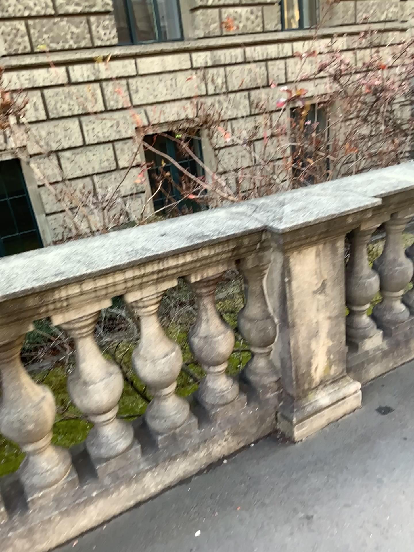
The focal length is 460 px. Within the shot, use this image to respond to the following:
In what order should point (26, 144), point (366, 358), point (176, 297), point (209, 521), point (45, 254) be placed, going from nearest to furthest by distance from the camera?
point (45, 254)
point (209, 521)
point (26, 144)
point (366, 358)
point (176, 297)

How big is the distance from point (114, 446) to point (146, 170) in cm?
134

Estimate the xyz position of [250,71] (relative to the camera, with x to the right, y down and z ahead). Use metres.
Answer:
(0.31, -1.38, 3.16)

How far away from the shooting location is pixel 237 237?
1624mm

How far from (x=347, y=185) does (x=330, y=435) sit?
1.14m

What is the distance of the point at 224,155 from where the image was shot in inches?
108

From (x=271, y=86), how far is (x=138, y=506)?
2608mm

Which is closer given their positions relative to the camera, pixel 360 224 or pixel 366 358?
pixel 360 224

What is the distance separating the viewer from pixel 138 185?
7.41ft

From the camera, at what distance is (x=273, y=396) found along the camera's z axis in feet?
6.84

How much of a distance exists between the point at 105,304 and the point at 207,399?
0.68 m

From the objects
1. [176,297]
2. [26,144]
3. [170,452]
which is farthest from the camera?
[176,297]

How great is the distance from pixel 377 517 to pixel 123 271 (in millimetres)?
1302

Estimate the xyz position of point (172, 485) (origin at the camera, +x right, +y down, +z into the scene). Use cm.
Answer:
(-14, 90, 191)

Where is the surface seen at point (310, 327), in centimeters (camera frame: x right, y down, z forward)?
(46, 25, 200)

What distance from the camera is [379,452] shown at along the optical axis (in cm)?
197

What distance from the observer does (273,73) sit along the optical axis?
10.6ft

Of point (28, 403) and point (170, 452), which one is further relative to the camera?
point (170, 452)

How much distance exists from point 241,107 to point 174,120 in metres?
0.77

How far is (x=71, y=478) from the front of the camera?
1694 millimetres

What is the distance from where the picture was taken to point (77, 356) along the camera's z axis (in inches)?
64.4

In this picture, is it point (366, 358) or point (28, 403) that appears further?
point (366, 358)

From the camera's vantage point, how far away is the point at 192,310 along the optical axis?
2.54 m
